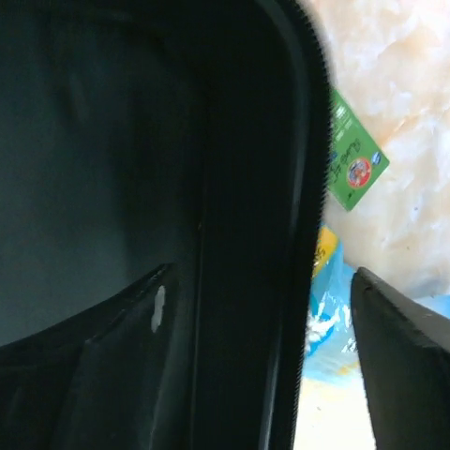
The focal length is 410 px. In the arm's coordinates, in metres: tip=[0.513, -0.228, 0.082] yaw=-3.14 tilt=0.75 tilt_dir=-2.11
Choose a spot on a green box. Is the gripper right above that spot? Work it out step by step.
Green box: pixel (357, 164)
Going straight down, the gripper lands at: (260, 277)
Error right in the picture ~ 0.071 m
Error up in the picture ~ 0.035 m
Picture right, in the arm's axes = (cos(yaw), sin(yaw)) = (cos(-3.14), sin(-3.14)) = (-1.000, -0.002)
Picture up, in the arm's axes = (-sin(yaw), cos(yaw)) = (0.002, -1.000)
Move = error right * picture right + error up * picture up = 0.071 * (-1.000, -0.002) + 0.035 * (0.002, -1.000) = (-0.071, -0.035) m
New position = tip + move = (0.513, -0.228) + (-0.071, -0.035) = (0.442, -0.263) m
Length of the move = sqrt((-0.071)**2 + (-0.035)**2) = 0.079 m
Lined up (within 0.02 m)? 0.079 >= 0.02, so no
